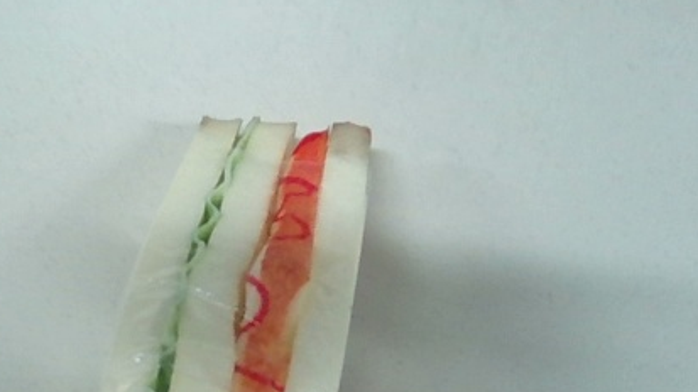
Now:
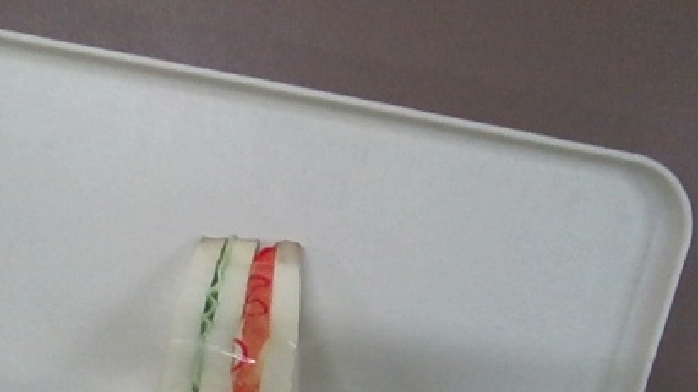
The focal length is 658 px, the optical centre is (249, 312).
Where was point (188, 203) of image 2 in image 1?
[238, 72]
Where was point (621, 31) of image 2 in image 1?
out of view
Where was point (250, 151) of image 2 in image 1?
out of view
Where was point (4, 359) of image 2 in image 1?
out of view
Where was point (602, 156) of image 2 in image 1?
out of view
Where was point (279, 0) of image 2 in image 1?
out of view
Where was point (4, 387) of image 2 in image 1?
out of view
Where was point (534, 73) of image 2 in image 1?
out of view
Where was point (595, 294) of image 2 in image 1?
out of view
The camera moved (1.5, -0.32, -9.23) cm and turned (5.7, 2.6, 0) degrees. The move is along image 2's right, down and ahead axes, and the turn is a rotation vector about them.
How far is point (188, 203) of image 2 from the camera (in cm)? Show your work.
In image 1: (238, 72)
Lens distortion: small
Without the rotation = (238, 72) rotated by (-5.7, -2.6, 0) degrees = (209, 143)
Parallax in y = 143 - 203 = -60 px
Pixels from centre = 143 - 312 = -169 px
Depth = (focal length * move down - pixels from centre * move ahead) / parallax = (658 * (-0.32) - (-169) * (-9.23)) / (-60) = (-210.56 - 1559.87) / (-60) = -1770.43 / (-60) = 29.5 cm
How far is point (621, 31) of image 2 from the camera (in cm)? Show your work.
In image 1: out of view, so can't triangulate
Estimated depth: about 28.1 cm
